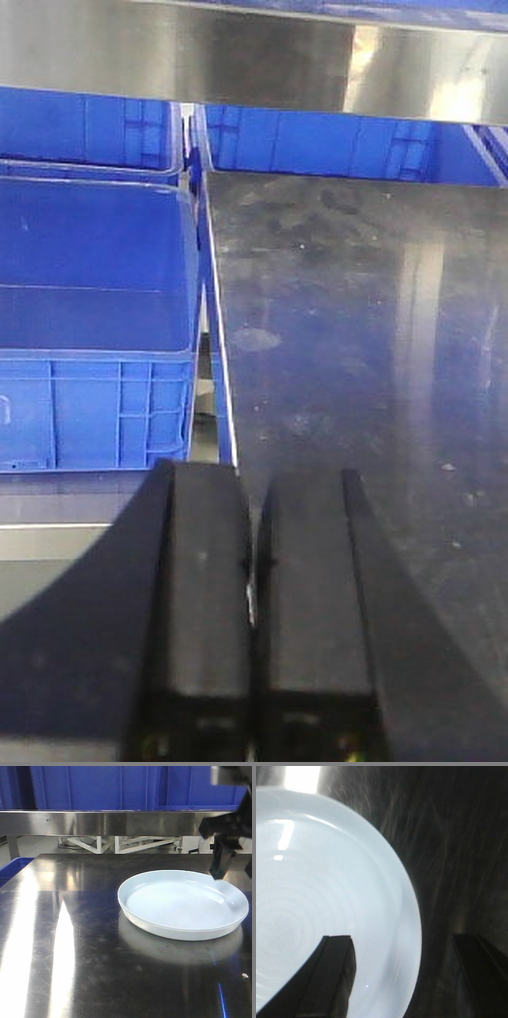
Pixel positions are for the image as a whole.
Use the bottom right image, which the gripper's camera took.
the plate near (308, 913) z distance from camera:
18.3 centimetres.
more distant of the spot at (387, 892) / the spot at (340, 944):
The spot at (387, 892).
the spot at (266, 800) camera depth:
19.0 centimetres.
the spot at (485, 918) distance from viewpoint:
16.9 centimetres.
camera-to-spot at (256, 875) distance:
18.7 centimetres.
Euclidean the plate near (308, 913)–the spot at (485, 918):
11.9 centimetres.
